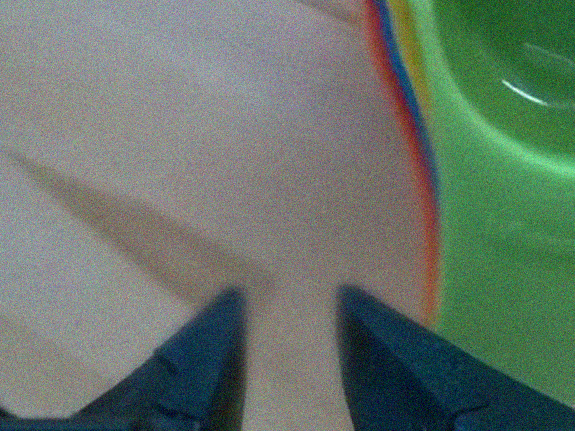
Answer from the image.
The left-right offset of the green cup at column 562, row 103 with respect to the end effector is 3.0 inches right.
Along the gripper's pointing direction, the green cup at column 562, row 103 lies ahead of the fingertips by 1.9 inches.
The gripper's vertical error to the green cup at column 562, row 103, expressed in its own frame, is 1.4 inches up.
